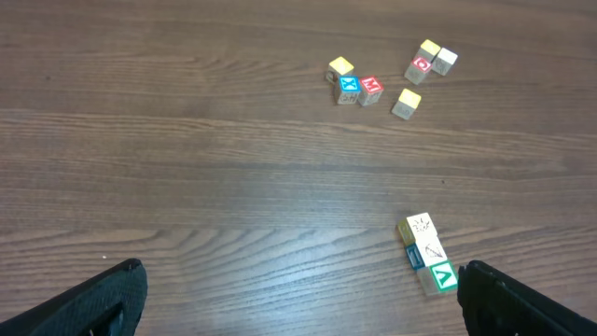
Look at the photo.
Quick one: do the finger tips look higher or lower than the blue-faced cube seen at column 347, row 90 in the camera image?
lower
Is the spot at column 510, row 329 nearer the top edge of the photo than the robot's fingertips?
no
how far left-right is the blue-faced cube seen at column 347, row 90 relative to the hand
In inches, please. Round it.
right: 3 inches
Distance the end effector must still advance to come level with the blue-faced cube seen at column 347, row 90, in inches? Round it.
15 inches
